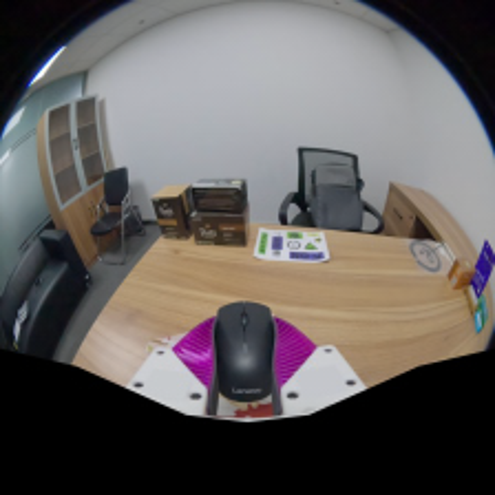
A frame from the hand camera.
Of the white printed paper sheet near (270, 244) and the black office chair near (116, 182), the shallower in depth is the white printed paper sheet.
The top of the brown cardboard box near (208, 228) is 9.2cm above the tabletop.
